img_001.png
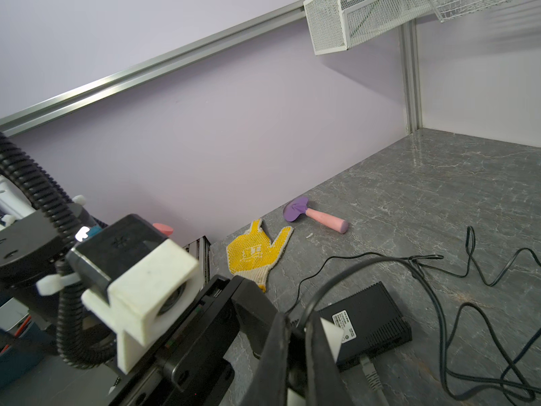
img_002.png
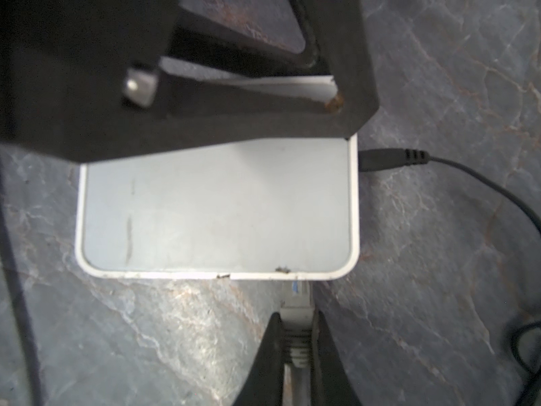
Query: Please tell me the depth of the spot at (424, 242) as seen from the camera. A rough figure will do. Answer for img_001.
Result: around 349 mm
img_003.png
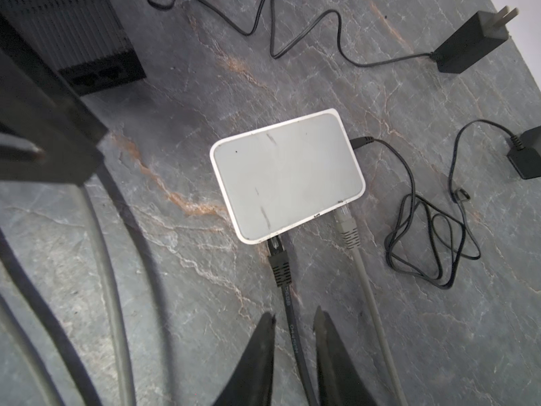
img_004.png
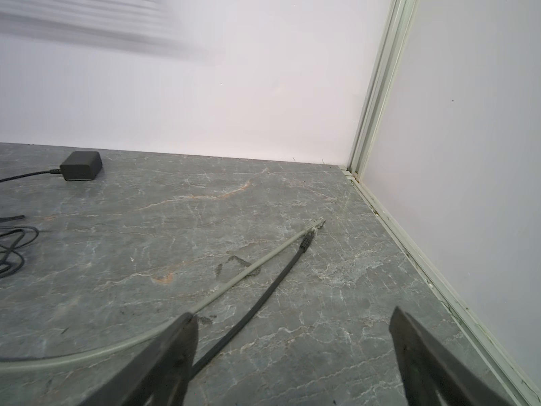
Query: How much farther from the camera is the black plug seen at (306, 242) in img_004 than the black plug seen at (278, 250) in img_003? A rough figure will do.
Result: 136 mm
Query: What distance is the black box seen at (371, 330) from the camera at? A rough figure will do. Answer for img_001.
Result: around 266 mm
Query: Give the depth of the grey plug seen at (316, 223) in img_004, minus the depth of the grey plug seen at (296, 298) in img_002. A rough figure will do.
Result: 245 mm
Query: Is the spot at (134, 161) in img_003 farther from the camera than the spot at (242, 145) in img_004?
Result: nope
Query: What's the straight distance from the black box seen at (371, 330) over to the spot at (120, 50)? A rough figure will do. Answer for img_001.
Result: around 612 mm
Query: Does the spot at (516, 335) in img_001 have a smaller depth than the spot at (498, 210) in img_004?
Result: yep
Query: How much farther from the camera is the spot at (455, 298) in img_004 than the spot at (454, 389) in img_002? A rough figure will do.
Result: 220 mm
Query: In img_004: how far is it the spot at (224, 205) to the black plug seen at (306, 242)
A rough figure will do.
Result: around 143 mm
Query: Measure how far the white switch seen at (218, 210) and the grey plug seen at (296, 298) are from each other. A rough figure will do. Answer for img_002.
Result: around 43 mm
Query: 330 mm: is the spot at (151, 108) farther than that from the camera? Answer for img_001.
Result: yep
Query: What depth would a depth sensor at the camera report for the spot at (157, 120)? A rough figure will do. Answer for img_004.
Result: around 489 mm
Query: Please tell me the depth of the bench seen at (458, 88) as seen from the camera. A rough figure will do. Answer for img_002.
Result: around 95 mm
